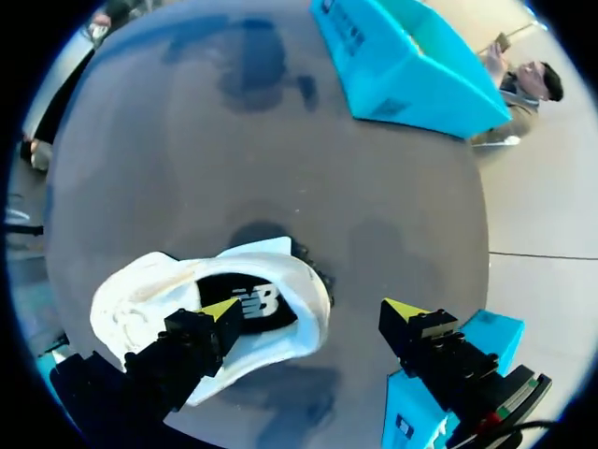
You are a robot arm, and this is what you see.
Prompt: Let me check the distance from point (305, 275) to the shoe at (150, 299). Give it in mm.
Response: As the crow flies, point (305, 275) to the shoe at (150, 299) is 108mm.

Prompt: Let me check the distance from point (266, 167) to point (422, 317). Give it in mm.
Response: As the crow flies, point (266, 167) to point (422, 317) is 201mm.

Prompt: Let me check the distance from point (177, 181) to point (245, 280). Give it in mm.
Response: As the crow flies, point (177, 181) to point (245, 280) is 139mm.

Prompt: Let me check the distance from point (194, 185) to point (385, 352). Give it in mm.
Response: As the crow flies, point (194, 185) to point (385, 352) is 344mm.

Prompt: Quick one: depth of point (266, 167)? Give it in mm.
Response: The depth of point (266, 167) is 208mm.

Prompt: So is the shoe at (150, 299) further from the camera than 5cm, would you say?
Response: yes

